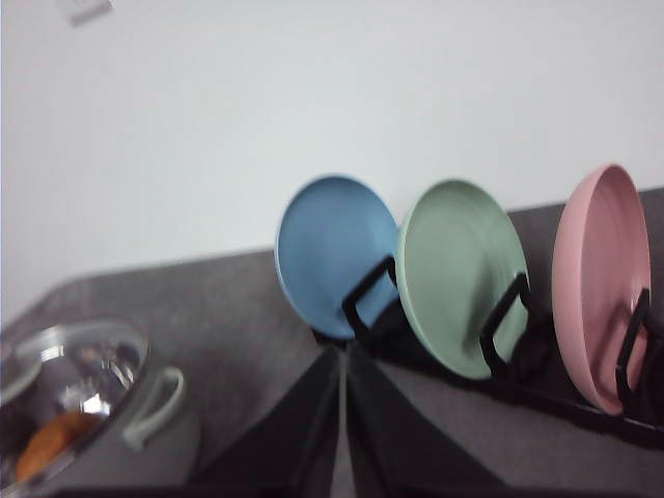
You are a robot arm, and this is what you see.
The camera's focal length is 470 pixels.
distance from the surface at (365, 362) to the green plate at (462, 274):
40 cm.
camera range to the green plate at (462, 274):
49 cm.
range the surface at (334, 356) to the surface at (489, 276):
43 cm.
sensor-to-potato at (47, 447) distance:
42 cm.
